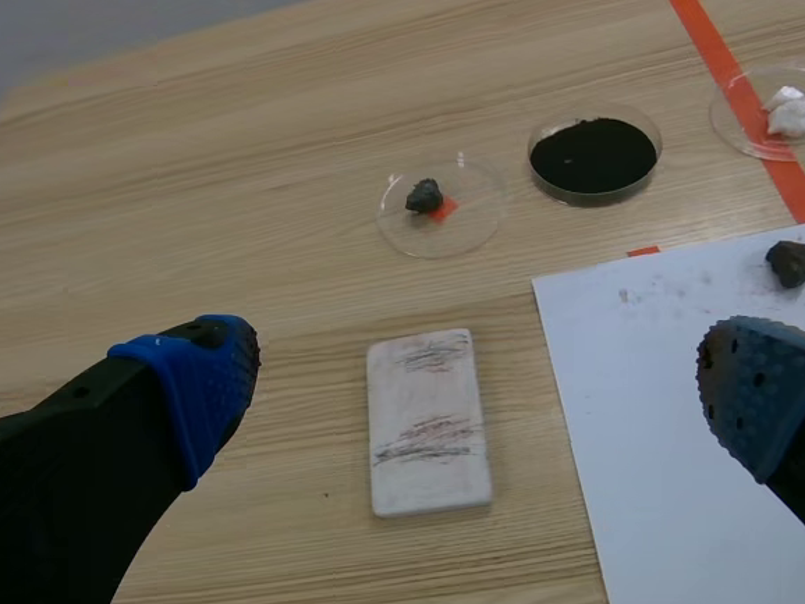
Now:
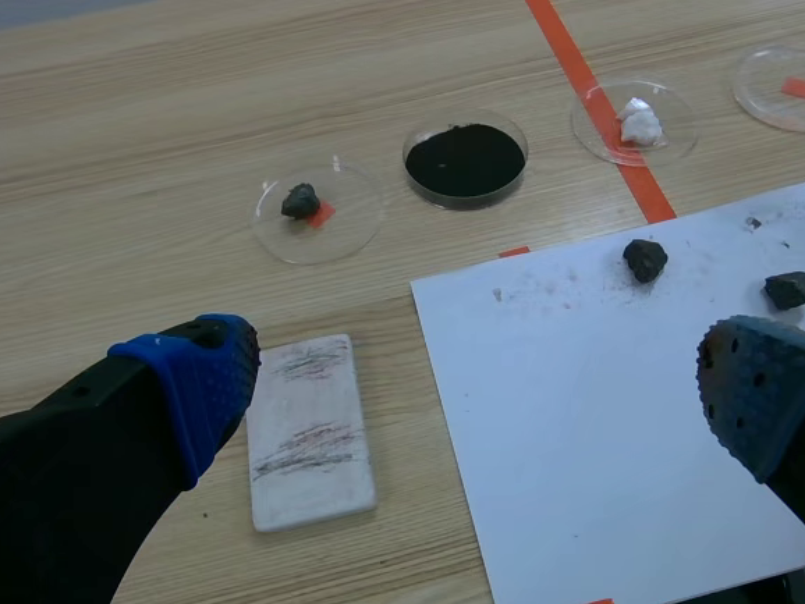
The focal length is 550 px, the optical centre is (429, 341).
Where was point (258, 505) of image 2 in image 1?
[377, 490]
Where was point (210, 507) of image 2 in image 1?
[332, 488]
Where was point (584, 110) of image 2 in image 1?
[725, 101]
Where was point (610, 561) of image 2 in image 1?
[741, 585]
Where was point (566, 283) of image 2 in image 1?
[699, 285]
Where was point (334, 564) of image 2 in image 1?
[448, 554]
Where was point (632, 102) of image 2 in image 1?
[783, 91]
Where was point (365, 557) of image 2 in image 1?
[479, 551]
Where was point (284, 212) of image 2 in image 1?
[409, 206]
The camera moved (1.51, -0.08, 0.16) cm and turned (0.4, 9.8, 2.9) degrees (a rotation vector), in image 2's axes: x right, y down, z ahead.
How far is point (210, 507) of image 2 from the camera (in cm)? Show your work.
Match in image 1: (332, 488)
Lens distortion: small
Corrected for the turn = (332, 488) rotated by (-0.4, -9.8, -2.9) degrees = (239, 506)
Shift in x = 239 - 210 = 29 px
Pixels from centre = 239 - 429 = -190 px
Depth = (focal length * move right - pixels from centre * move ahead) / shift = (550 * 1.51 - (-190) * 0.16) / 29 = (830.5 - (-30.4)) / 29 = 860.9 / 29 = 29.7 cm
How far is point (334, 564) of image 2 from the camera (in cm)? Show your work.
Match in image 1: (448, 554)
Lens distortion: small
Corrected for the turn = (448, 554) rotated by (-0.4, -9.8, -2.9) degrees = (364, 561)
Shift in x = 364 - 334 = 30 px
Pixels from centre = 364 - 429 = -65 px
Depth = (focal length * move right - pixels from centre * move ahead) / shift = (550 * 1.51 - (-65) * 0.16) / 30 = (830.5 - (-10.4)) / 30 = 840.9 / 30 = 28.0 cm
